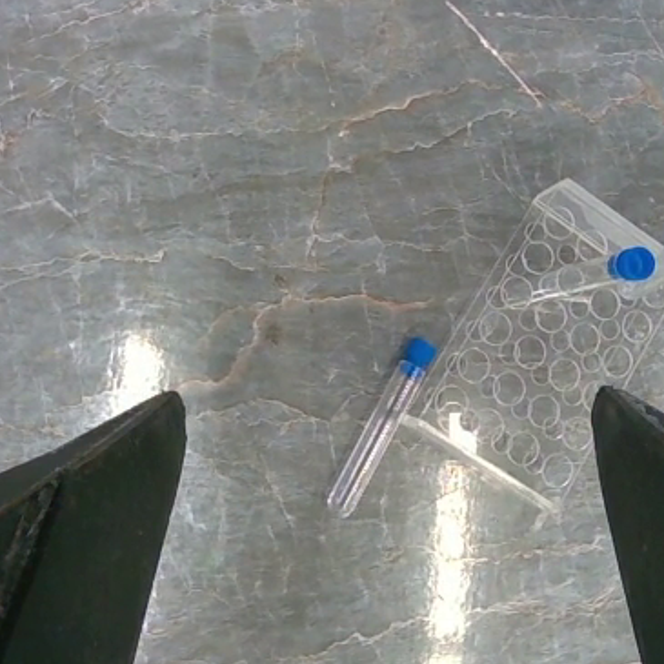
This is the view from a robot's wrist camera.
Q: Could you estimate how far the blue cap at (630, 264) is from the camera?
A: 269mm
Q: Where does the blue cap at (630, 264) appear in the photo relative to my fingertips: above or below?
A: Above
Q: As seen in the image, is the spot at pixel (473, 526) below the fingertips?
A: Yes
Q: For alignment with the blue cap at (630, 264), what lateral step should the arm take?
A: Right by 91mm
